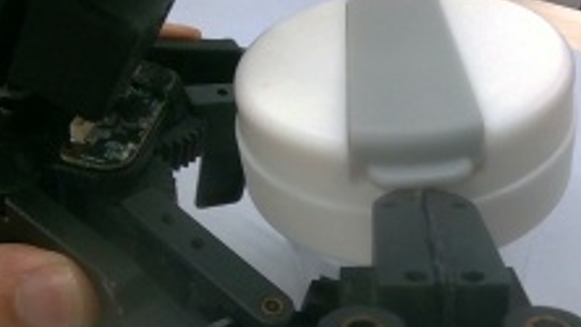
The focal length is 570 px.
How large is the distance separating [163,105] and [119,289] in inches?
2.32

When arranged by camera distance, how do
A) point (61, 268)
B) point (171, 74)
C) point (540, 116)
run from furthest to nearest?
point (171, 74) → point (61, 268) → point (540, 116)

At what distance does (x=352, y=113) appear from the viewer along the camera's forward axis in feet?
0.307

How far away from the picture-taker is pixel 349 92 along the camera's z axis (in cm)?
9.9

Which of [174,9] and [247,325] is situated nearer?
[247,325]

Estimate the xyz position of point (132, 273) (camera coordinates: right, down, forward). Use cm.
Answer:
(-3.2, 2.2, 12.0)

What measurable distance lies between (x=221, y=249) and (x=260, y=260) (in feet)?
0.378

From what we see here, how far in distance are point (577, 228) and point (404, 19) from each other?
0.147m

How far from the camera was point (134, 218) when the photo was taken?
0.134m

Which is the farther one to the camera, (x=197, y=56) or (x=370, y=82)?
(x=197, y=56)

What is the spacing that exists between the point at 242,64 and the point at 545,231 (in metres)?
0.166

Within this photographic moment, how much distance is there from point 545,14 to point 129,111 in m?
0.388

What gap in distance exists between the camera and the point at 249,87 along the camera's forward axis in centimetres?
11.2

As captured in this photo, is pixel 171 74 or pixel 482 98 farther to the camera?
pixel 171 74

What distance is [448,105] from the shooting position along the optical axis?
92mm

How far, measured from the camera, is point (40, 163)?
0.446 feet

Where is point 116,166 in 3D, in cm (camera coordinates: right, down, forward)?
(-3.9, 0.1, 13.8)

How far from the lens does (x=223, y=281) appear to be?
12.5 centimetres

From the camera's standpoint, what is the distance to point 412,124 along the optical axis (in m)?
0.090

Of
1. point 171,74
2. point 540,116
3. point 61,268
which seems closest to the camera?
point 540,116

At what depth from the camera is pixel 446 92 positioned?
0.314ft

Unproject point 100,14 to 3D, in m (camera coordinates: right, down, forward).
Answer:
(-0.036, -0.029, 0.118)
